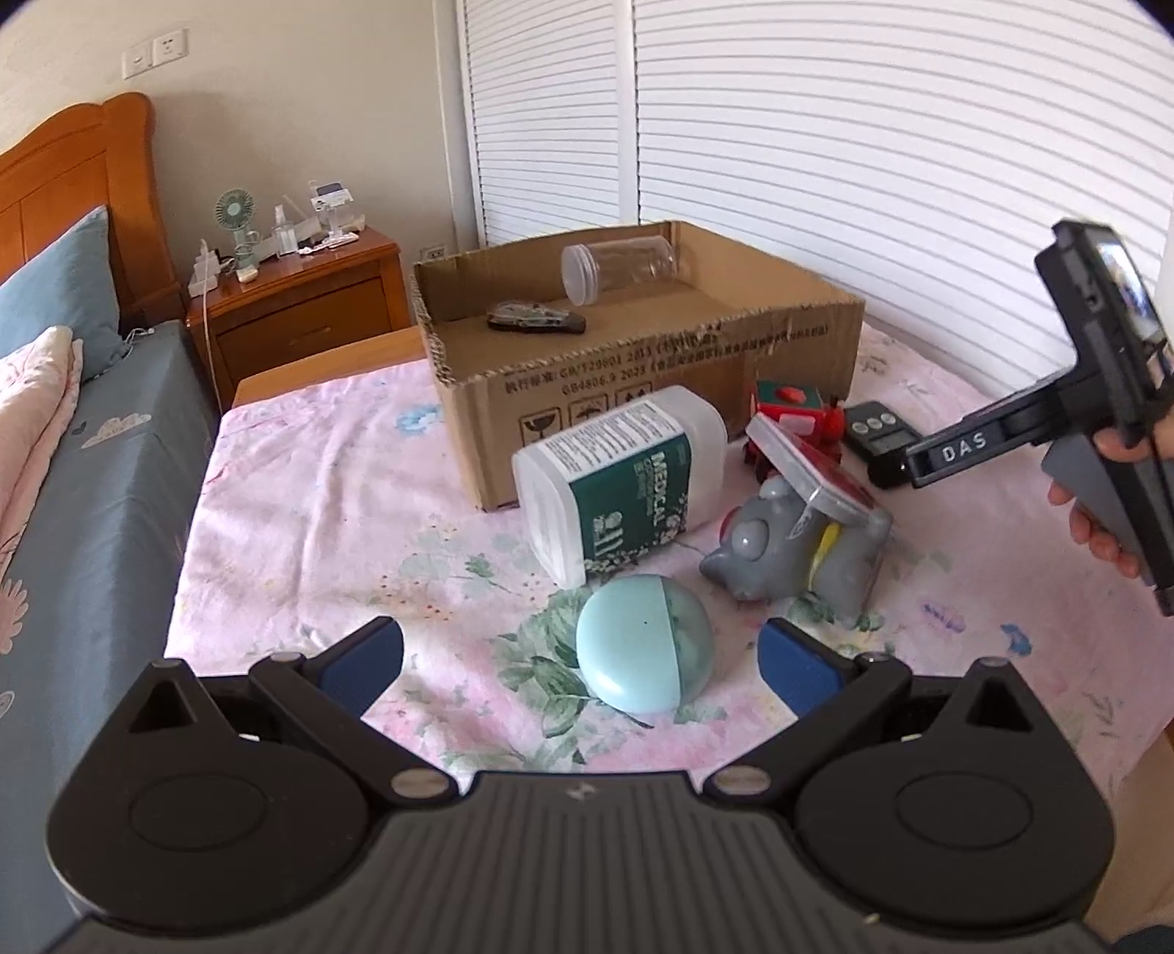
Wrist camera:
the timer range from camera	29.7 cm
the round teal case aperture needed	5.5 cm
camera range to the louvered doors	46.7 cm
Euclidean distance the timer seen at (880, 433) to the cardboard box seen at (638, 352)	16.6 cm
